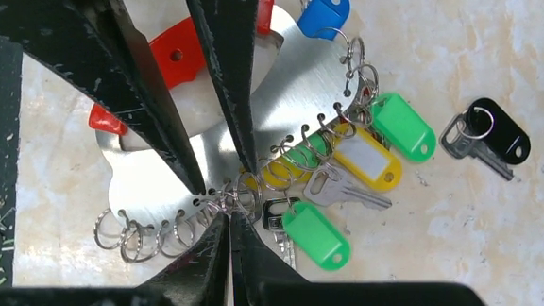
- Counting objects from the left edge of the photo, would the green tag at column 308, row 227 be counted before the red-handled metal opener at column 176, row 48?
- no
- From the camera's view, to catch the blue-tagged key at column 329, row 9 before it topples sideways into the black tag at column 507, row 140, put the support on its right or left side?
- right
- If you cut the photo vertically between the green tag at column 308, row 227 and the red-handled metal opener, would the red-handled metal opener be on the left-hand piece?
- yes
- From the viewpoint of someone facing the lens, which side is the blue-tagged key at column 329, row 9 on when compared to the black tag at column 507, row 140, right or left?
- right
